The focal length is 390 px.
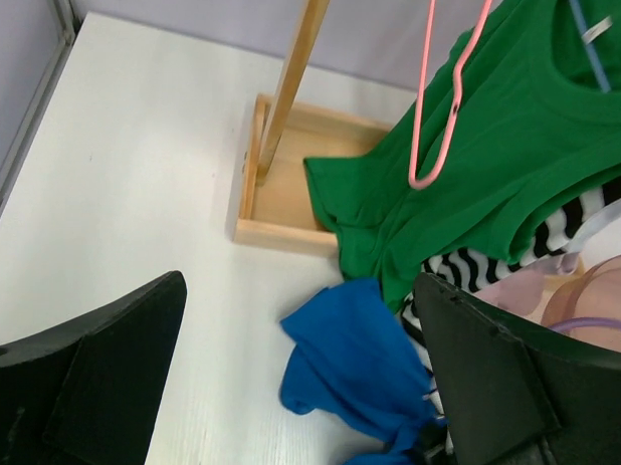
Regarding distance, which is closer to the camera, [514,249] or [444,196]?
[514,249]

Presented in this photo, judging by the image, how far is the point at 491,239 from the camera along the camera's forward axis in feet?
1.291

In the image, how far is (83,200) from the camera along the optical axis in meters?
0.521

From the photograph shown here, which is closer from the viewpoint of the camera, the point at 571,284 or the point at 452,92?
the point at 452,92

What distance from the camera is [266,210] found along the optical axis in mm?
584

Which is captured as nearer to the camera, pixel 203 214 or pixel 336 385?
pixel 336 385

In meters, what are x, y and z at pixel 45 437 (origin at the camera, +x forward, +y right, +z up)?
(0.069, -0.047, -0.036)

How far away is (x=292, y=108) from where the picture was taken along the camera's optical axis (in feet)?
2.030

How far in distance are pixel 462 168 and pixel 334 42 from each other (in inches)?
15.13

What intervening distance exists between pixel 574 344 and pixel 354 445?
47.2cm

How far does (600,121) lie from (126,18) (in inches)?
27.88

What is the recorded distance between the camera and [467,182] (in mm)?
439

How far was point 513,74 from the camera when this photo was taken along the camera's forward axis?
1.291 feet

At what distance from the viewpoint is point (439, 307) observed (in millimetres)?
124

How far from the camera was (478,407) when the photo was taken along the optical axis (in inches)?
3.81

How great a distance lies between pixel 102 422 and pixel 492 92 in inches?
17.90

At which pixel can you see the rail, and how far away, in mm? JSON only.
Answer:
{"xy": [295, 65], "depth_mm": 373}

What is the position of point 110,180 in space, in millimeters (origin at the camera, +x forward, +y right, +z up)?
(542, -280, 73)
